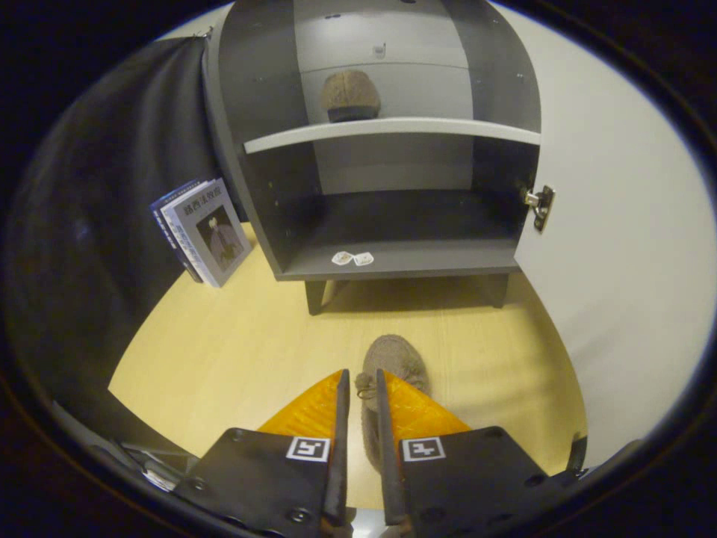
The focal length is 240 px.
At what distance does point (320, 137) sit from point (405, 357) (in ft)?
0.885

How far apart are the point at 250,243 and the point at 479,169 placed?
59.7cm

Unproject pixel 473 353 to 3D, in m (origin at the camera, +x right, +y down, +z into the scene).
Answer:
(0.159, 0.134, 0.295)

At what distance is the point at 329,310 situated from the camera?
0.402 m

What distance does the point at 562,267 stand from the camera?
0.178 m

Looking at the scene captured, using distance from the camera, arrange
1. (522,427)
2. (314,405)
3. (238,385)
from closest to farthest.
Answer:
1. (314,405)
2. (522,427)
3. (238,385)

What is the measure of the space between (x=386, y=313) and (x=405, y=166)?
0.362 metres

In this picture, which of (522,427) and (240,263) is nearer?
(522,427)

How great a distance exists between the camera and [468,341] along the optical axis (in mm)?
312

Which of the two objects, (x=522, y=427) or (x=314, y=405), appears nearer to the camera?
(x=314, y=405)

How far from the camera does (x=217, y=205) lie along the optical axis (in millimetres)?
455

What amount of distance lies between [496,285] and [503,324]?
0.239 ft

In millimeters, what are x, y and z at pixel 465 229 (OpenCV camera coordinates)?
(168, -73, 356)

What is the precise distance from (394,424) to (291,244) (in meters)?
0.310

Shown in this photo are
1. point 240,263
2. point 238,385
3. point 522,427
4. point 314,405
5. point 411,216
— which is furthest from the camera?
point 240,263

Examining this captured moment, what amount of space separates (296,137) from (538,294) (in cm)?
32.0

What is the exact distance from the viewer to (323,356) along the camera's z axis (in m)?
0.333

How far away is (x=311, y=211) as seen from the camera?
1.439 ft

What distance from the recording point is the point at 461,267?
285mm

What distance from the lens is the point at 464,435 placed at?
0.056 metres

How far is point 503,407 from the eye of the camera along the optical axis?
0.223 m

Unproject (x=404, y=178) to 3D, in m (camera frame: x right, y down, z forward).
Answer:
(0.100, -0.232, 0.508)
